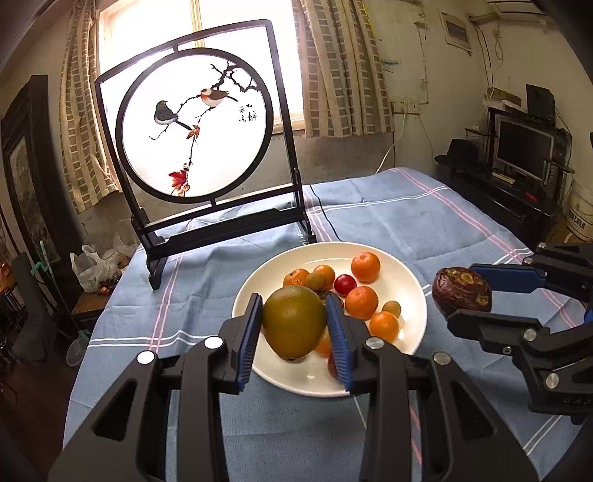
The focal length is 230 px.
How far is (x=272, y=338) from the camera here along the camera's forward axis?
0.361 ft

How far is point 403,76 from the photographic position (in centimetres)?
88.4

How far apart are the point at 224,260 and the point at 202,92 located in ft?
1.070

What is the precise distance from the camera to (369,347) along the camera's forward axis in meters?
0.074

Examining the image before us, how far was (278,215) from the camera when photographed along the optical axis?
0.472 metres

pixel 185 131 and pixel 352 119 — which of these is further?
pixel 352 119

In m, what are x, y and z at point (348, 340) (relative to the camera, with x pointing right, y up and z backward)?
(0.021, -0.037, -0.081)

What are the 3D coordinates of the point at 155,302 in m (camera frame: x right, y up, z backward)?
(-0.260, -0.110, -0.365)

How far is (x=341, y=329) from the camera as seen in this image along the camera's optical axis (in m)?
0.089

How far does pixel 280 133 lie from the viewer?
3.327 ft

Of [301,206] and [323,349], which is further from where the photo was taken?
[301,206]

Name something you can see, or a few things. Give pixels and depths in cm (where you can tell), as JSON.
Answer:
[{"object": "monitor", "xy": [522, 148]}, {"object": "green-brown round fruit", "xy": [294, 322], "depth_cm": 10.7}, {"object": "blue striped tablecloth", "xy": [426, 222], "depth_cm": 44.6}, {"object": "red fruit", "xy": [345, 284], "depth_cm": 30.7}, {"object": "black-framed round bird screen", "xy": [194, 128], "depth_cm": 34.3}, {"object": "white plate", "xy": [403, 334], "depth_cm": 24.2}]

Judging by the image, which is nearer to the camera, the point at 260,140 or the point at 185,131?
the point at 185,131

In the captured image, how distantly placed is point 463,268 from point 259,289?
280mm

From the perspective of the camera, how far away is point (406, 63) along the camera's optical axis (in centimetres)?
84.1

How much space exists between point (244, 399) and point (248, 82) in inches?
19.03

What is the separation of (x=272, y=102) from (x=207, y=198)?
0.223 meters

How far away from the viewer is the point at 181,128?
0.334 meters
